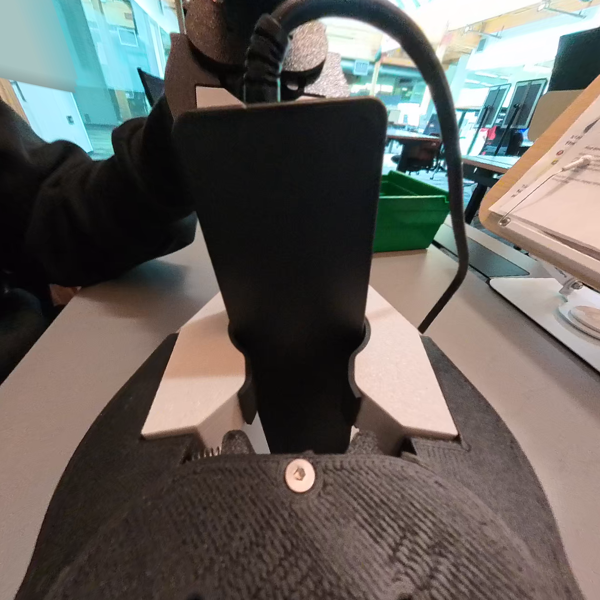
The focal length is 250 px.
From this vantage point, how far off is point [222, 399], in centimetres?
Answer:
~6.8 cm.
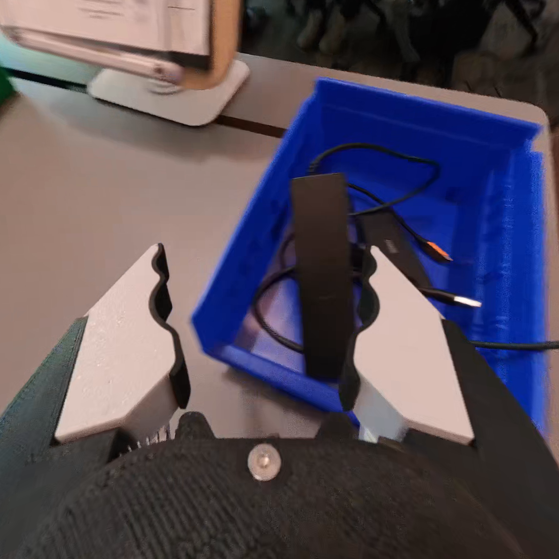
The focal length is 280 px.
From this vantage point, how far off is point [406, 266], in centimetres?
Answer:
~26.4 cm.
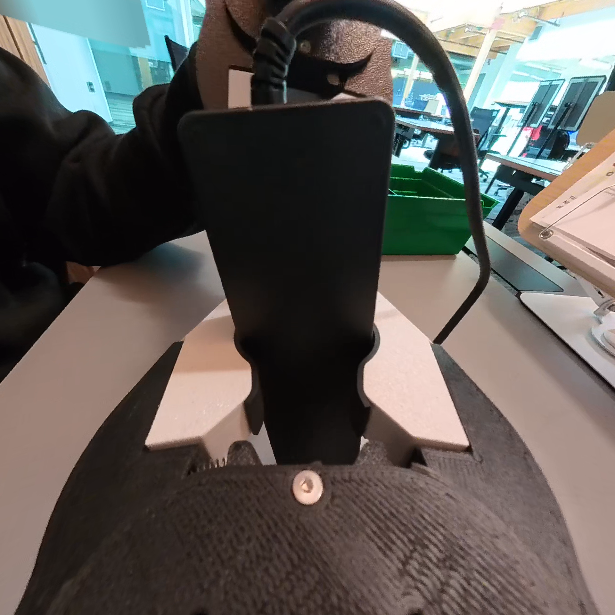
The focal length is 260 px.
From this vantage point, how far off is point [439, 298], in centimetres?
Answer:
~36.5 cm.
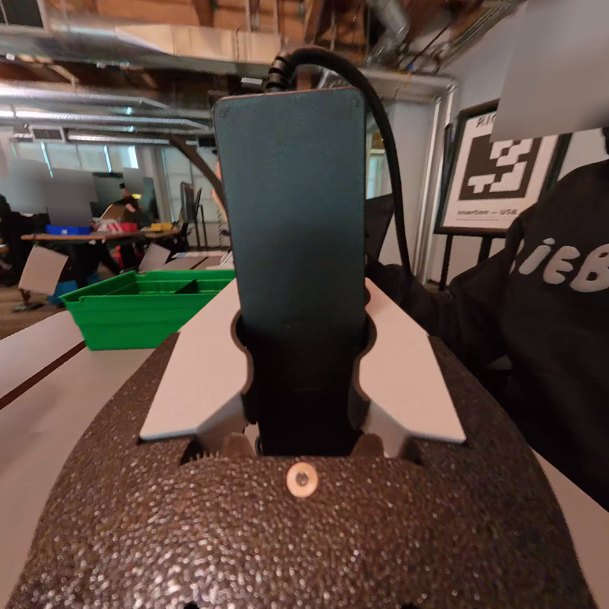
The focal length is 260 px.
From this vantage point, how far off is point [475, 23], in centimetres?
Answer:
~262.9 cm.
